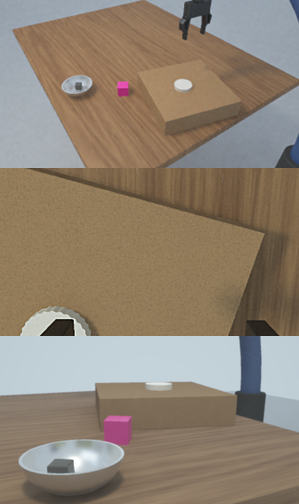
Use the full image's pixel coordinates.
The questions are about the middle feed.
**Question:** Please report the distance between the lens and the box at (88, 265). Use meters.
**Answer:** 0.264

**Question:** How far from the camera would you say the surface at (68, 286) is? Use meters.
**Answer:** 0.268

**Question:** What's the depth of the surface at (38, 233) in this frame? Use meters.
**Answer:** 0.261

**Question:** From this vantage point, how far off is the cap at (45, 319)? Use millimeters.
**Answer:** 263

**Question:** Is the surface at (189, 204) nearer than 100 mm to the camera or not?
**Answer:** no

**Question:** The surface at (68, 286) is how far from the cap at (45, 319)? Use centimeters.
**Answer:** 3.2

